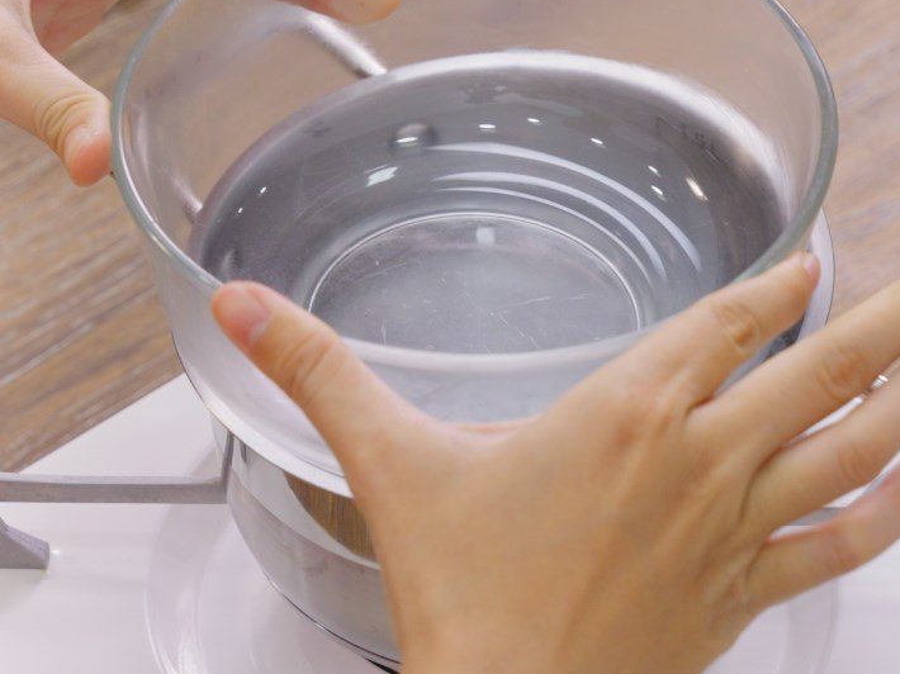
Query: From the camera, how far is the glass bowl at 468,151 in cm? Roughly is fine. Just the number.
Result: 70
